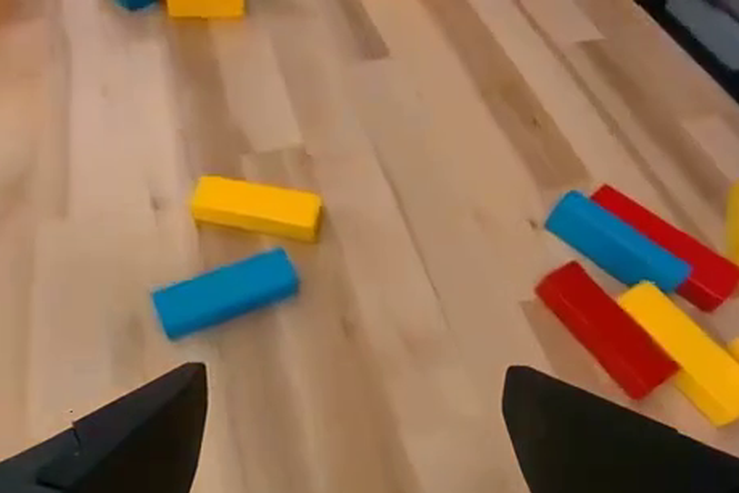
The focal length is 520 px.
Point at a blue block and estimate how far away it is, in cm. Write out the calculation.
Pixel: (198, 303)
Endpoints: (160, 317), (293, 269)
Span in the image = sqrt((293 - 160)^2 + (317 - 269)^2) = 141 px
Actual span: about 7.3 cm
Depth = focal length * actual span / span in the image = 520 * 7.3 / 141 = 26.9 cm
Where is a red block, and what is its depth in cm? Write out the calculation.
Pixel: (599, 323)
Endpoints: (551, 273), (658, 385)
Span in the image = sqrt((658 - 551)^2 + (385 - 273)^2) = 155 px
Actual span: about 7.4 cm
Depth = focal length * actual span / span in the image = 520 * 7.4 / 155 = 24.8 cm
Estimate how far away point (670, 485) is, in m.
0.063
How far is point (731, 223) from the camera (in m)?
0.312
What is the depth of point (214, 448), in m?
0.245
